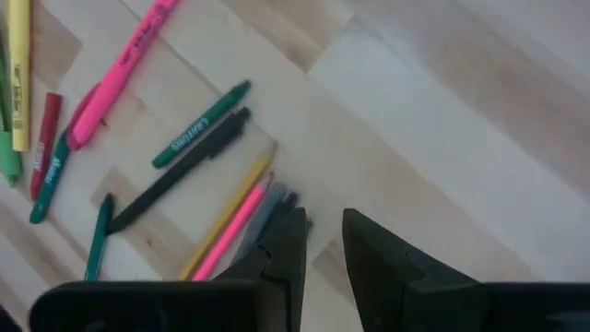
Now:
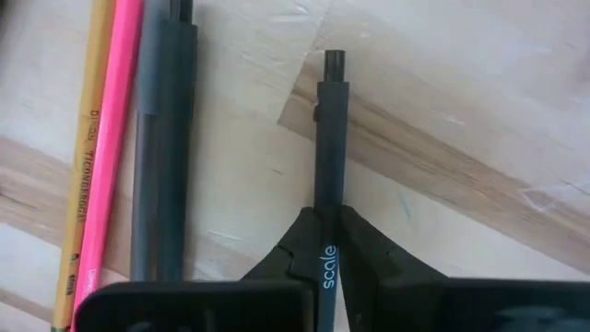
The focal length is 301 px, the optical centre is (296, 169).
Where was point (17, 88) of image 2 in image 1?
[191, 204]
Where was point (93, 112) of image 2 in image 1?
[223, 230]
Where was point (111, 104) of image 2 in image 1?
[234, 231]
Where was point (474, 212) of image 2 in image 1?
out of view
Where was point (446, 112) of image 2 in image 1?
hidden
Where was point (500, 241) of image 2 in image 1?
out of view
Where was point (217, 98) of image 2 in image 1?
hidden
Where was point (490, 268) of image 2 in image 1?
out of view
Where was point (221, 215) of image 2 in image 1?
hidden
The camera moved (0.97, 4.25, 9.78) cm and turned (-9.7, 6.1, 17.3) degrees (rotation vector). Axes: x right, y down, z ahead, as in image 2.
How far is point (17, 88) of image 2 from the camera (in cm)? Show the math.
Match in image 1: (191, 204)
Lens distortion: small
With the camera's turn undone = (191, 204) rotated by (9.7, -6.1, -17.3) degrees = (164, 189)
Disparity in x = 164 - 17 = 147 px
Pixels from centre = 164 - 296 = -132 px
Depth = (focal length × move right - pixels from centre × move ahead) / disparity = (301 × 0.97 - (-132) × 9.78) / 147 = (291.97 - (-1290.96)) / 147 = 1582.93 / 147 = 10.8 cm
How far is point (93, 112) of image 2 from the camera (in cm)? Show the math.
Match in image 1: (223, 230)
Lens distortion: small
With the camera's turn undone = (223, 230) rotated by (9.7, -6.1, -17.3) degrees = (205, 204)
Disparity in x = 205 - 93 = 112 px
Pixels from centre = 205 - 296 = -91 px
Depth = (focal length × move right - pixels from centre × move ahead) / disparity = (301 × 0.97 - (-91) × 9.78) / 112 = (291.97 - (-889.98)) / 112 = 1181.95 / 112 = 10.6 cm
